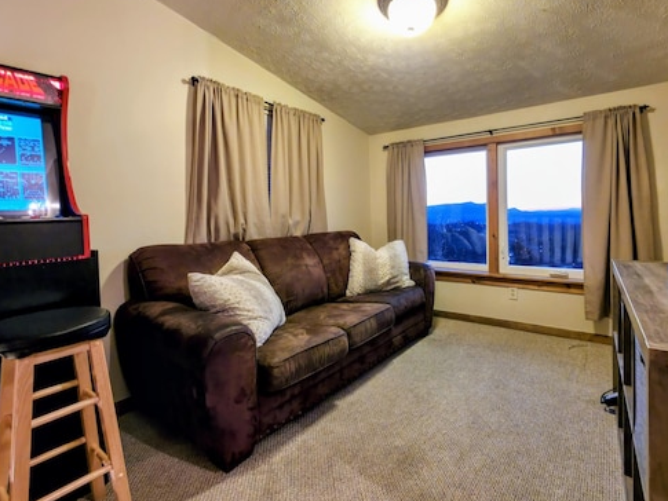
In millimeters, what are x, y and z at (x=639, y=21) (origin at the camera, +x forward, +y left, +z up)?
(1905, -1835, 1375)

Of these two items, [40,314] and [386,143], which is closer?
[40,314]

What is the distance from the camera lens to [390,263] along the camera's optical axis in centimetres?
310

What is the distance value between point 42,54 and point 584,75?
3.53m

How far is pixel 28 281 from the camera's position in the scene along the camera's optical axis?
4.66 ft

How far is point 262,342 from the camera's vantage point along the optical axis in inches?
75.4

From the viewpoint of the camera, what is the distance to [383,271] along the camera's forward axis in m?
3.08

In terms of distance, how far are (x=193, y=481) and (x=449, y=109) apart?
3400 millimetres

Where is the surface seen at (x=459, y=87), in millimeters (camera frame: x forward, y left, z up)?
(2876, -1095, 1423)

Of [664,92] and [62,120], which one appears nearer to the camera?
[62,120]

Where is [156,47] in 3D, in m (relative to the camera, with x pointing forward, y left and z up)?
(2.24, 1.16, 1.34)

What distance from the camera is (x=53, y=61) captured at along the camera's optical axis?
1852 mm

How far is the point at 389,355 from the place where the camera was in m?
2.78

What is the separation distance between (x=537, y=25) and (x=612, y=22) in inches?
16.4

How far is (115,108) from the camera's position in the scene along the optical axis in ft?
6.87

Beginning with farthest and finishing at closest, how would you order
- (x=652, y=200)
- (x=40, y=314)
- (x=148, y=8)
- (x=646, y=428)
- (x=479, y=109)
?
(x=479, y=109) → (x=652, y=200) → (x=148, y=8) → (x=40, y=314) → (x=646, y=428)

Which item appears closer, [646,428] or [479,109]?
[646,428]

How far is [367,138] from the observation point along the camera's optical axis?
4.11m

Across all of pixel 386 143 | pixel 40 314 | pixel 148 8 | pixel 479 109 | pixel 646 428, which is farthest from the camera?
pixel 386 143

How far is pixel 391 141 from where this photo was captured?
397 centimetres

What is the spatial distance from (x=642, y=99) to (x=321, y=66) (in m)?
2.58

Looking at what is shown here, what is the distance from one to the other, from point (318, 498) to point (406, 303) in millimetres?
1596

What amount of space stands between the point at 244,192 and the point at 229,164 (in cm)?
24
